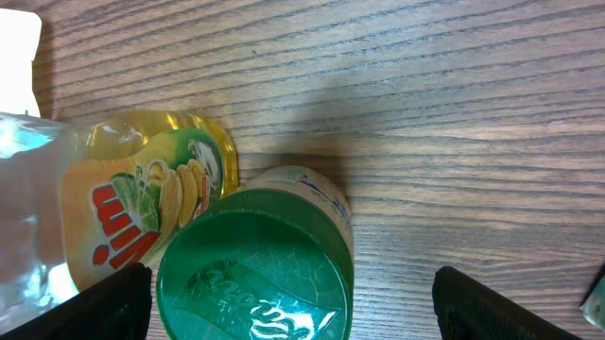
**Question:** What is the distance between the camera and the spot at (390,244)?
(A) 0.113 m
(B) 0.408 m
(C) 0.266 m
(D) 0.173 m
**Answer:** D

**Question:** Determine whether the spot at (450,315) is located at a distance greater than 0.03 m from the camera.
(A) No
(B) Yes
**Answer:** B

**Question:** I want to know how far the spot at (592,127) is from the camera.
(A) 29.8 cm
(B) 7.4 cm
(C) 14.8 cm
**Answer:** C

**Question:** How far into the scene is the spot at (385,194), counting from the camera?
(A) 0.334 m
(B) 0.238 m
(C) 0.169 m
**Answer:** C

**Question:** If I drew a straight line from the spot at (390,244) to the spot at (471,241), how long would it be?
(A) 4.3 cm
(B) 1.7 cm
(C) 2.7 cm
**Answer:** A

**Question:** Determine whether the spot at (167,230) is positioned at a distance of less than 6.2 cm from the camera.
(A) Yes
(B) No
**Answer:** B

